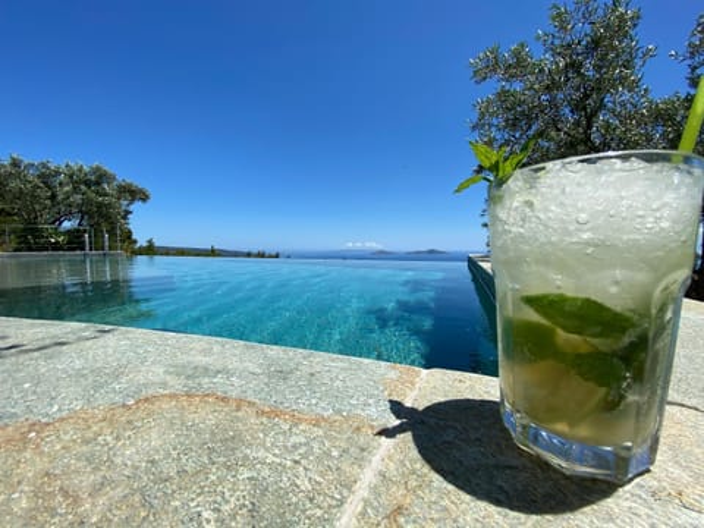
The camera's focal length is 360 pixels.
How far does the camera sit from the glass base? A rough figure will do. Answer in a sentence. -> It's about 142mm away.
please estimate depth for pixel (653,383)
A rough figure will do. Tell me briefly. -> Close to 146mm.
Give the depth of pixel (556,409) relative to the camera. A rough figure will do. Answer in a sentence. -> Pixel (556,409) sits about 150mm away.
